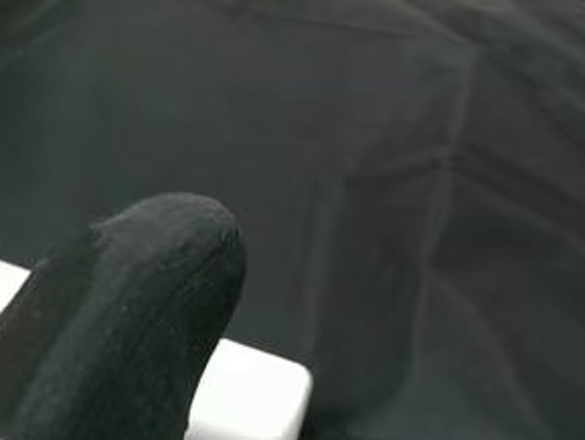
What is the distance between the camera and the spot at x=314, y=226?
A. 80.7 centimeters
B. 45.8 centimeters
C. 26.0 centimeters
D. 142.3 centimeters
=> C. 26.0 centimeters
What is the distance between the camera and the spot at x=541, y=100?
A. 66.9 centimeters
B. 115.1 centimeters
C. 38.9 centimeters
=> C. 38.9 centimeters
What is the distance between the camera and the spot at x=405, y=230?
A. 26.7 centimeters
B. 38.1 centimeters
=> A. 26.7 centimeters
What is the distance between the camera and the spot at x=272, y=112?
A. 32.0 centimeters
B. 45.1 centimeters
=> A. 32.0 centimeters
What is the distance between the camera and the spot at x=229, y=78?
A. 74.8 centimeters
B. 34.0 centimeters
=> B. 34.0 centimeters
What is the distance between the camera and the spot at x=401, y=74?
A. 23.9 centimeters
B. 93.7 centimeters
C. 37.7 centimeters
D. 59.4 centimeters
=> C. 37.7 centimeters
